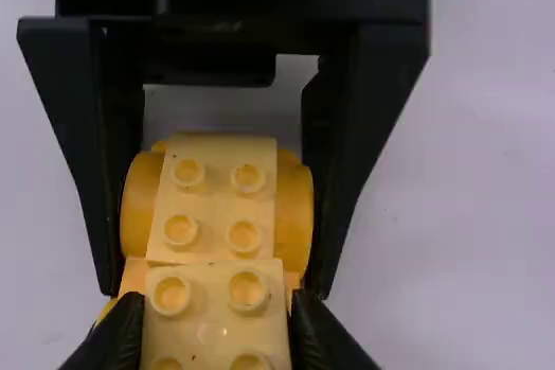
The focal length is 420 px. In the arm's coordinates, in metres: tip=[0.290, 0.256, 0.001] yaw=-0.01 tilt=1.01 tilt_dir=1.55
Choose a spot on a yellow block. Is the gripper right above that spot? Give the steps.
Yellow block: pixel (212, 334)
Where the gripper would land: (223, 315)
Error right in the image ≈ -0.002 m
Error up in the image ≈ -0.005 m
Image right, in the arm's axes = (cos(yaw), sin(yaw)) = (cos(-0.01), sin(-0.01)) = (1.000, -0.010)
Image up, in the arm's axes = (-sin(yaw), cos(yaw)) = (0.010, 1.000)
Move = error right × image right + error up × image up = -0.002 × (1.000, -0.010) + (-0.005) × (0.010, 1.000) = (-0.002, -0.005) m
Goal = tip + move = (0.290, 0.256) + (-0.002, -0.005) = (0.288, 0.251) m
Length of the move = √((-0.002)² + (-0.005)²) = 0.005 m
Lined up (within 0.02 m)? 0.005 < 0.02, so yes
